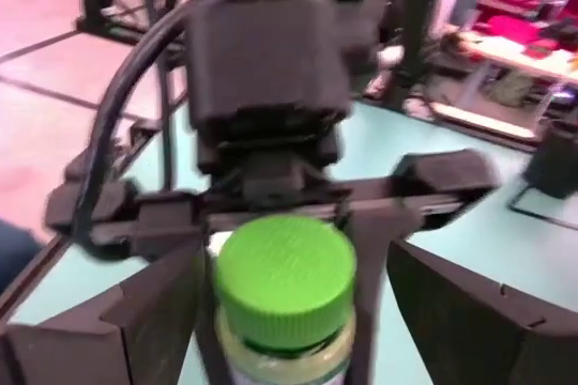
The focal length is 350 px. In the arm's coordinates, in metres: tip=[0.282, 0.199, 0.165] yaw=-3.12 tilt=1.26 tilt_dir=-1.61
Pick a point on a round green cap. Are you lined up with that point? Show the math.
Round green cap: at (285, 268)
Where the gripper would land if it went straight down: (295, 252)
Offset right in the picture ≈ -0.004 m
Offset up in the picture ≈ -0.008 m
Picture right, in the arm's axes = (cos(yaw), sin(yaw)) = (cos(-3.12), sin(-3.12)) = (-1.000, -0.022)
Picture up, in the arm's axes = (-sin(yaw), cos(yaw)) = (0.022, -1.000)
Move = offset right × picture right + offset up × picture up = -0.004 × (-1.000, -0.022) + (-0.008) × (0.022, -1.000) = (0.004, 0.008) m
Goal = tip + move = (0.282, 0.199) + (0.004, 0.008) = (0.286, 0.207) m
Length of the move = √(0.004² + 0.008²) = 0.009 m
Lined up (within 0.02 m)? 0.009 < 0.02, so yes
